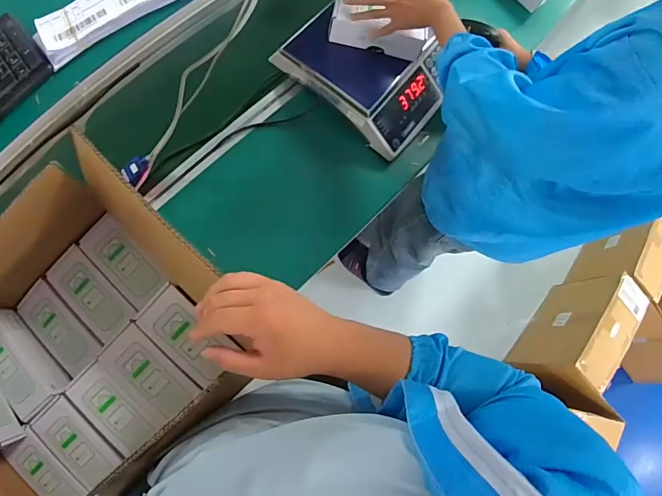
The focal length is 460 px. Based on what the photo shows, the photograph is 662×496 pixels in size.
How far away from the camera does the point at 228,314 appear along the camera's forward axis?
42.4 centimetres

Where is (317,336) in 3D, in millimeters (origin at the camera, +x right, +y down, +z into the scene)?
(-12, 85, 438)

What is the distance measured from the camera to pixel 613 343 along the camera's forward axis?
122.7cm

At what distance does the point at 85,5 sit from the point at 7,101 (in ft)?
0.49

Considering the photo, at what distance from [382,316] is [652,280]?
0.97 meters

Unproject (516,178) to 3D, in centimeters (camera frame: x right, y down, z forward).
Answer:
(26.9, -9.4, 61.5)

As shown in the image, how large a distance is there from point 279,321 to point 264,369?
53mm

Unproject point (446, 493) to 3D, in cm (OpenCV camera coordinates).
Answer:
(7.6, 15.5, 25.2)

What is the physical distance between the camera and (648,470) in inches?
63.00

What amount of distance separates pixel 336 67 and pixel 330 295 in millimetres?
1181

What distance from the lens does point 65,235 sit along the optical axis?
2.113 ft

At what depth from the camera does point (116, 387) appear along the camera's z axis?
0.61m

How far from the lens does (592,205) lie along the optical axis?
0.52 meters

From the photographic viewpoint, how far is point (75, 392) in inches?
23.50

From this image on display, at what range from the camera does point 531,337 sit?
5.030ft

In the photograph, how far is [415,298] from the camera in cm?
154.2

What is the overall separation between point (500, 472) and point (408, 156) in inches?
29.33

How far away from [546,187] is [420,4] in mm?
365
